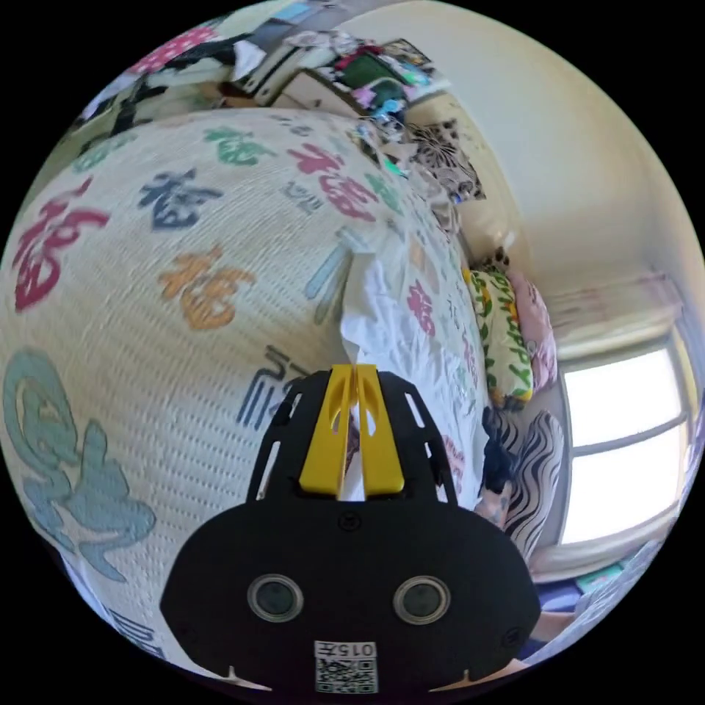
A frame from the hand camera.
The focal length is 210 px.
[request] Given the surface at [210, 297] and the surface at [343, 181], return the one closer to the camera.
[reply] The surface at [210, 297]
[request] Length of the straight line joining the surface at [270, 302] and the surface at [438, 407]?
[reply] 393 millimeters
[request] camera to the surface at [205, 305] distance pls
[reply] 137 millimeters
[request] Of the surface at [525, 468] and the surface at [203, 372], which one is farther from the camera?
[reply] The surface at [525, 468]
